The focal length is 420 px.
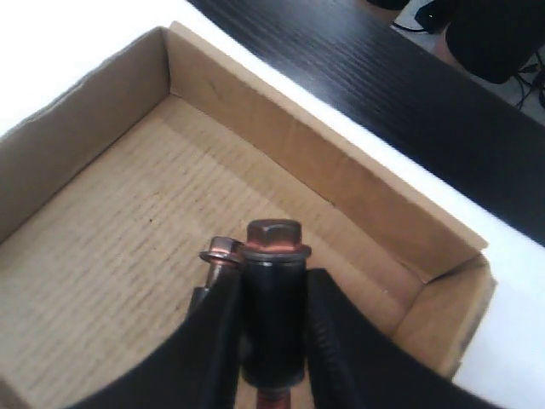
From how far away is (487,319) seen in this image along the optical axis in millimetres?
187

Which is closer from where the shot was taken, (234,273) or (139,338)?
(234,273)

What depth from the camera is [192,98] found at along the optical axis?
203mm

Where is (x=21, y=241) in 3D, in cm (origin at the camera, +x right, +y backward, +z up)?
(-10.3, -17.3, -2.3)

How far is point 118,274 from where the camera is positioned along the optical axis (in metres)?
0.17

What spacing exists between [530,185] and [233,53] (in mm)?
170

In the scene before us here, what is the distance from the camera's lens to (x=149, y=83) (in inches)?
7.53

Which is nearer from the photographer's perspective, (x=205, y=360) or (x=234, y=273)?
(x=205, y=360)

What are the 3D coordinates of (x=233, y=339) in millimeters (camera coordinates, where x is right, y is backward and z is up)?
(-9, -98, -36)

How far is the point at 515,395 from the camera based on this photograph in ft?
0.57

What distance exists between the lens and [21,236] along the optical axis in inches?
6.86

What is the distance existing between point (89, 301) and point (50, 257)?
0.03 m

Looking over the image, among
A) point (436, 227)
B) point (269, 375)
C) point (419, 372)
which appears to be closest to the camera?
point (419, 372)

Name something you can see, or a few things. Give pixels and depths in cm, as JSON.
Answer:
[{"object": "box", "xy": [341, 179], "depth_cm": 17.6}]

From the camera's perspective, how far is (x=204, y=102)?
0.655 ft

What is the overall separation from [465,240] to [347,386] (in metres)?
0.10

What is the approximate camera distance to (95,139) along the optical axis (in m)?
0.18

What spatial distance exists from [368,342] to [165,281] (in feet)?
0.37
